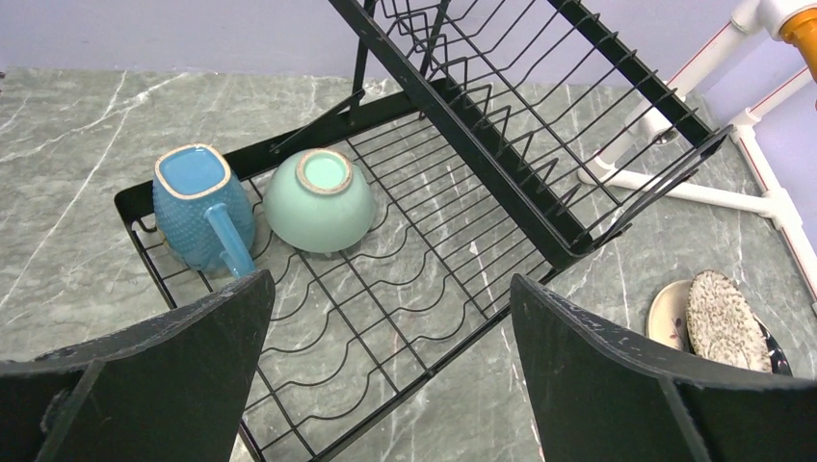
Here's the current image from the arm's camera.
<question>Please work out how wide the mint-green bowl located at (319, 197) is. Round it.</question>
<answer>A grasp on the mint-green bowl located at (319, 197) requires a jaw opening of about 11 centimetres.</answer>
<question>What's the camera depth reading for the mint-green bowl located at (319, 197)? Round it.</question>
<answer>As far as I can tell, the mint-green bowl located at (319, 197) is 40 centimetres from the camera.</answer>
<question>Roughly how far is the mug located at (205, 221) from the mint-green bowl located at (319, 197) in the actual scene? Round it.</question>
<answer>In the real scene, the mug located at (205, 221) and the mint-green bowl located at (319, 197) are separated by 11 centimetres, point to point.</answer>
